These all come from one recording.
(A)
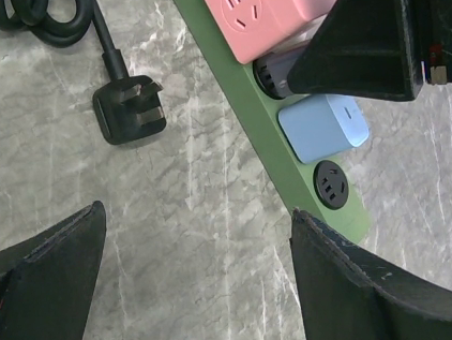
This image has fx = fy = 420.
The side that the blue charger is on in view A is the right.
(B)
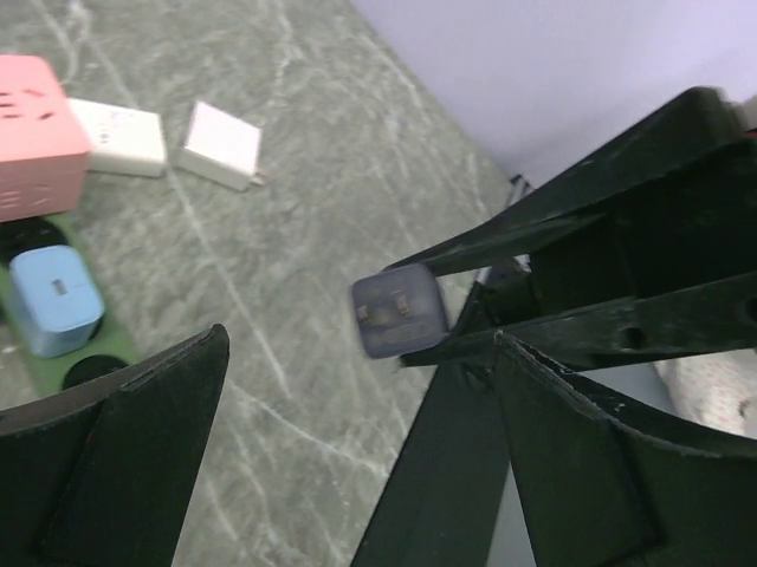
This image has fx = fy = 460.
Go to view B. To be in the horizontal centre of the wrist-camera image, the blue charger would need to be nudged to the right.
